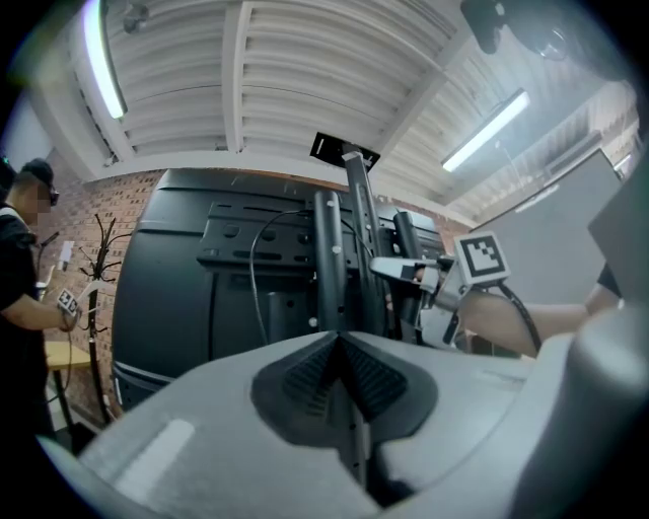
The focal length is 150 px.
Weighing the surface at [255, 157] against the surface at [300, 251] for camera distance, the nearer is the surface at [300, 251].
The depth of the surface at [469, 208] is two thousand two hundred fifty-one millimetres.
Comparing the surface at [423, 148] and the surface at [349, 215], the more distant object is the surface at [423, 148].
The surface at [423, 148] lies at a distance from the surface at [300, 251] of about one thousand nine hundred eleven millimetres.
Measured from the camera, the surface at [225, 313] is two hundred forty-eight millimetres away.
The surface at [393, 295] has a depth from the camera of two hundred thirty-seven millimetres.
